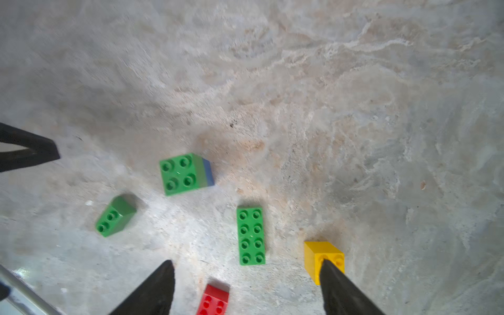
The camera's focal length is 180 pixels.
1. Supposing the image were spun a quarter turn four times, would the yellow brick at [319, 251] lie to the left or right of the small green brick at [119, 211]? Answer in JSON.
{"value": "right"}
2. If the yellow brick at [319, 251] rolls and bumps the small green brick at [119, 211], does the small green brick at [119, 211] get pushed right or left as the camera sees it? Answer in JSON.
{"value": "left"}
